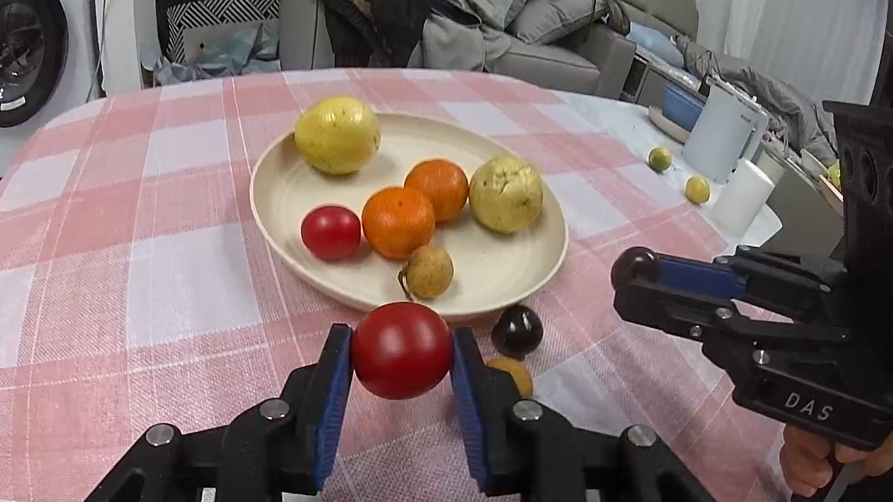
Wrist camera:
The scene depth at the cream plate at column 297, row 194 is 237mm.
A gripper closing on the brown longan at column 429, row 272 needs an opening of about 27mm.
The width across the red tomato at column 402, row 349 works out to 31mm.
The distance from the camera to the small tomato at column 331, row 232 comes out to 187mm.
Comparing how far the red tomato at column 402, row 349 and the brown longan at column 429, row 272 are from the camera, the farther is the brown longan.
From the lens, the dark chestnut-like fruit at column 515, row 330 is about 170mm away.
